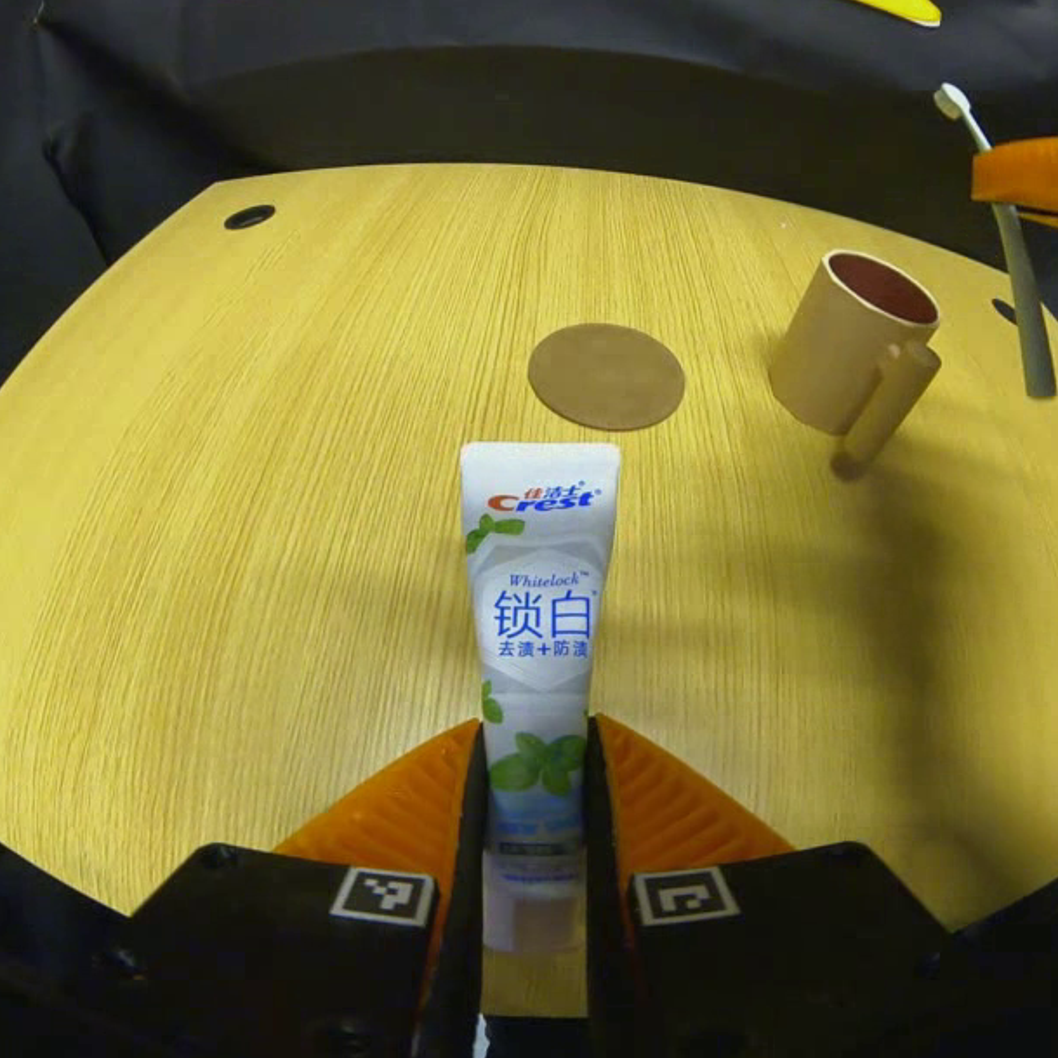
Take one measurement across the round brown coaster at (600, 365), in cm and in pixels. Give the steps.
Actual span ≈ 9.0 cm
Edge pixels: (531, 364), (683, 389)
Span in pixels = √((683 − 531)² + (389 − 364)²) = 154 px
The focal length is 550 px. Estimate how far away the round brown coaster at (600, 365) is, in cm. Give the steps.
Distance from the camera = focal length × actual span ÷ span in pixels = 550 × 9.0 ÷ 154 = 32.1 cm
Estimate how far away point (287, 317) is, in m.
0.321
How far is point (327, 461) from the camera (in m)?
0.259
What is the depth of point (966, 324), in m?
0.414
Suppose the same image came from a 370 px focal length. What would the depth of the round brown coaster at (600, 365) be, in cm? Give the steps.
Distance from the camera = focal length × actual span ÷ span in pixels = 370 × 9.0 ÷ 154 = 21.6 cm
